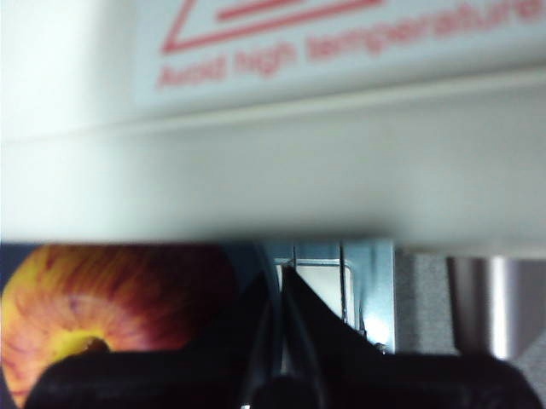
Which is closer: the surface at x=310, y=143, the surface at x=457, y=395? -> The surface at x=457, y=395
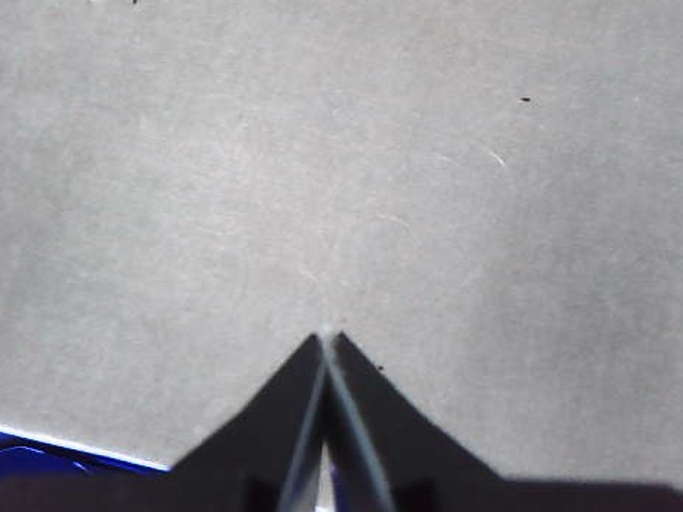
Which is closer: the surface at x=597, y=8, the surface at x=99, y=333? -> The surface at x=99, y=333
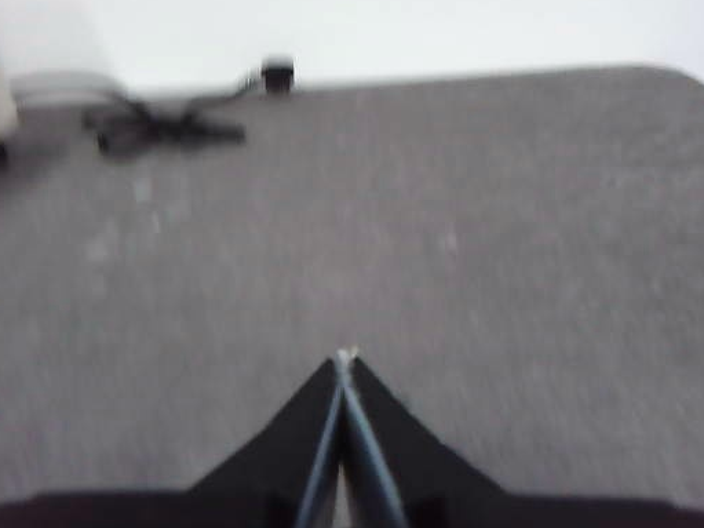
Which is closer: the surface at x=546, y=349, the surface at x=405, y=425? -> The surface at x=405, y=425
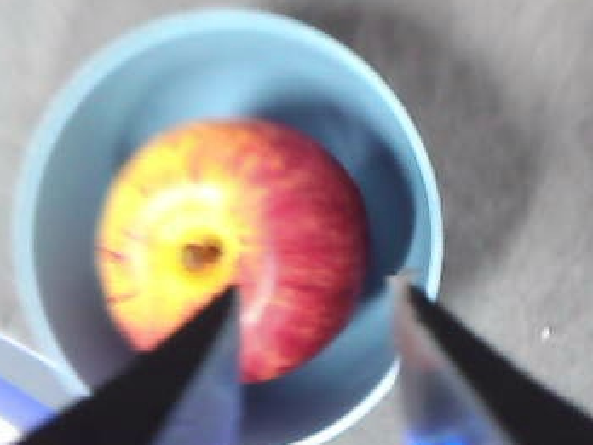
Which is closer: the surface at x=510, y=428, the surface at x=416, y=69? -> The surface at x=510, y=428
